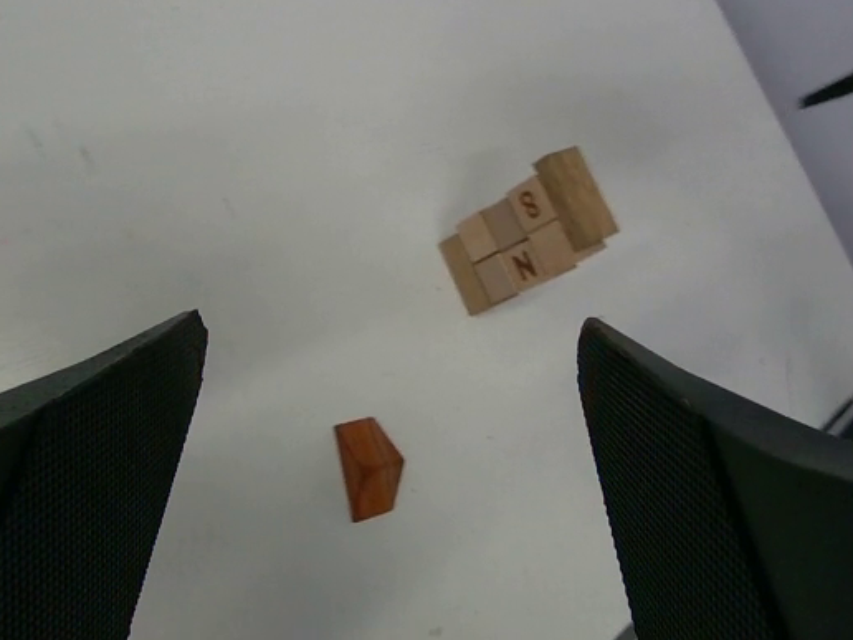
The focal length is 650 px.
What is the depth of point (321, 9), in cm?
50.8
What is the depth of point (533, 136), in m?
0.582
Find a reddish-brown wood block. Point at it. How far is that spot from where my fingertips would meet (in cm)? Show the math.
Where the fingertips would meet: pixel (386, 326), depth ≈ 14.9 cm
Reddish-brown wood block: pixel (372, 463), depth ≈ 38.4 cm
Ahead = object depth - fingertip depth = 38.4 - 14.9 = 23.5 cm
Right of the fingertips ≈ -1.8 cm
Down from the fingertips ≈ 11.0 cm
Distance = sqrt(ahead^2 + right^2 + down^2) = sqrt(23.5^2 + (-1.8)^2 + 11.0^2) = 26.0 cm
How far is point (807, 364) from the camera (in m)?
0.684
